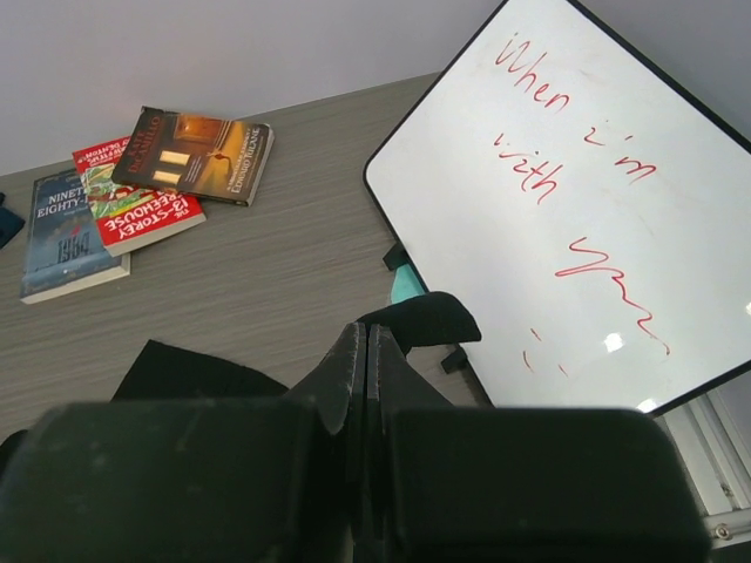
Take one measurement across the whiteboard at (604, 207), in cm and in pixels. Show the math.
Actual size ≈ 29.6 cm
Edges: (472, 365), (695, 101)
Apparent size = √((695 - 472)² + (365 - 101)²) = 346 px
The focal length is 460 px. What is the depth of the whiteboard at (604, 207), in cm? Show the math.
Distance from the camera = focal length × actual size / apparent size = 460 × 29.6 / 346 = 39.4 cm
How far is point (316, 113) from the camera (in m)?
0.70
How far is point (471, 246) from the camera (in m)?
0.48
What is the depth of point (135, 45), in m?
0.59
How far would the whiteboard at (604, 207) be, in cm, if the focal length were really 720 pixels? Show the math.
Distance from the camera = focal length × actual size / apparent size = 720 × 29.6 / 346 = 61.6 cm
